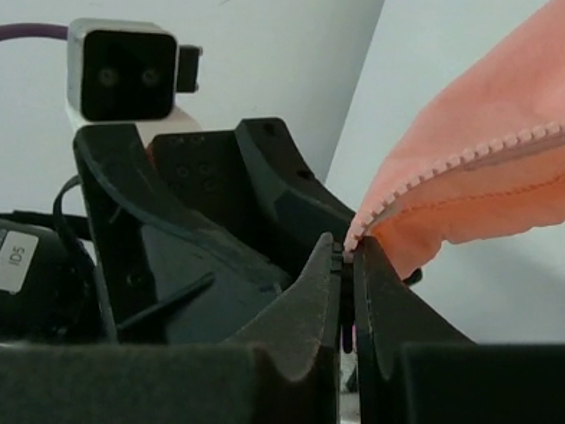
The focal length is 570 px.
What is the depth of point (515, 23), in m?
0.481
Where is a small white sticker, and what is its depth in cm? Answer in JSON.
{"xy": [15, 256], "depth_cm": 25.4}
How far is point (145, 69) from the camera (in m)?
0.252
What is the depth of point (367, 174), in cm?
65.3
